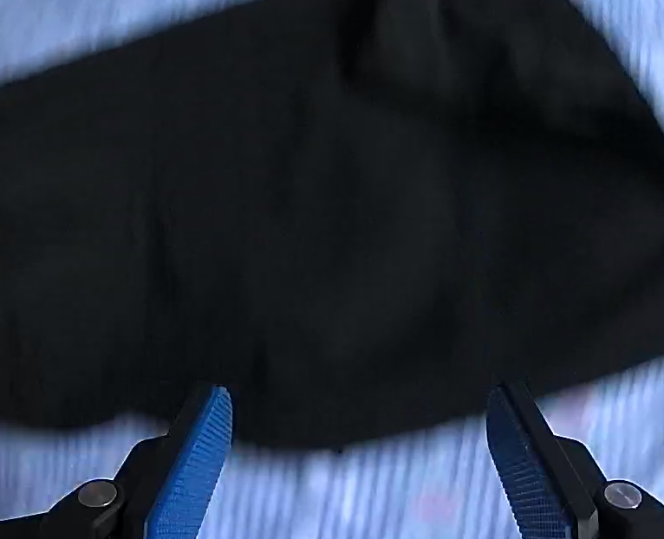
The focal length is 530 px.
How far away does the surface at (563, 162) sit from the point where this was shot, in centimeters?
Depth: 24.1 centimeters.
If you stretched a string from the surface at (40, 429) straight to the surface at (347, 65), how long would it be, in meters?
Estimated: 0.260 meters.
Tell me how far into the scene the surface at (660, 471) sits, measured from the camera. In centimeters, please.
Roughly 18.8 centimeters from the viewpoint.
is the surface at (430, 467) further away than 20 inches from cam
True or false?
false
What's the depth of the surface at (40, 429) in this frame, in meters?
Roughly 0.242 meters.
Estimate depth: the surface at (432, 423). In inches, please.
It's roughly 8.4 inches from the lens.
